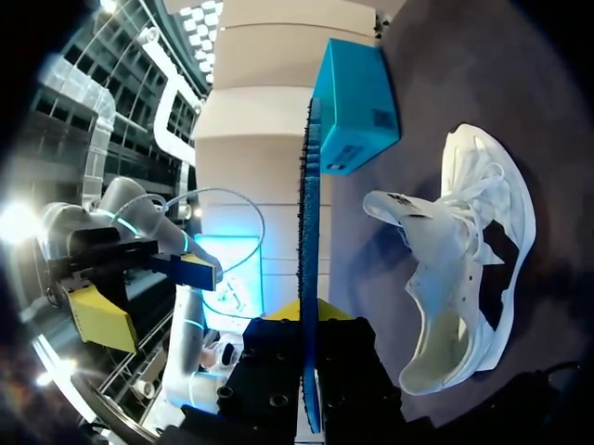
Looking at this photo, what's the depth of the point at column 283, row 70?
A: 0.6 feet B: 5.2 feet C: 2.5 feet D: 1.2 feet
Answer:
B
Looking at this photo, what's the depth of the point at column 348, row 127?
A: 1.1 feet B: 0.5 feet C: 0.1 feet D: 0.3 feet
Answer:
A
Looking at this photo, what's the depth of the point at column 177, row 133?
A: 4.5 feet B: 9.7 feet C: 14.3 feet D: 6.6 feet
Answer:
C
